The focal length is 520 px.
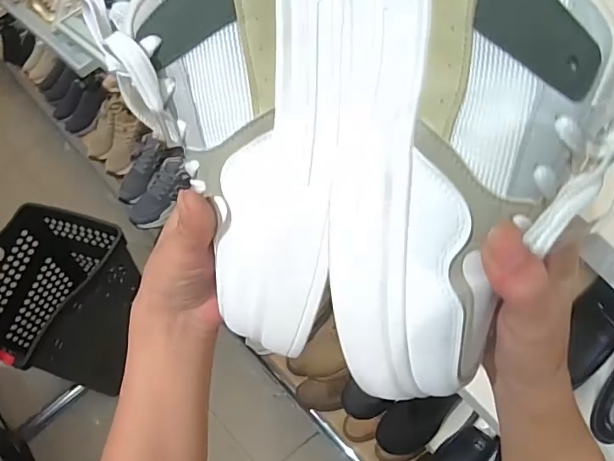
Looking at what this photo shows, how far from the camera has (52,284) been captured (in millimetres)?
1437

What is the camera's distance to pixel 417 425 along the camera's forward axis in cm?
95.7

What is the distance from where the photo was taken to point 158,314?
0.31m

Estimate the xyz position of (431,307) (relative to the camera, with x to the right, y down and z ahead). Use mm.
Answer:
(49, 29, 197)

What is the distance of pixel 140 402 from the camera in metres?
0.32

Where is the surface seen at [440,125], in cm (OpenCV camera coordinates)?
(5.0, -3.9, 18.7)

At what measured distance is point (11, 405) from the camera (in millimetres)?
1504

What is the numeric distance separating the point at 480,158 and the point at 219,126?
0.11 meters

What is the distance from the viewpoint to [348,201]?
205 millimetres

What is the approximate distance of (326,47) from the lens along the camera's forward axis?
22.0 cm

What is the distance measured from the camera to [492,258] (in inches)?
7.25

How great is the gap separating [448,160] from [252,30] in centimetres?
10.2

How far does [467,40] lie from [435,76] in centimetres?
1.9

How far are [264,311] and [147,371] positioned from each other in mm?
123

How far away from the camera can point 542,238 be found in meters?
0.17

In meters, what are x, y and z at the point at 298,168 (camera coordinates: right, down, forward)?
(-0.003, -0.026, 0.220)
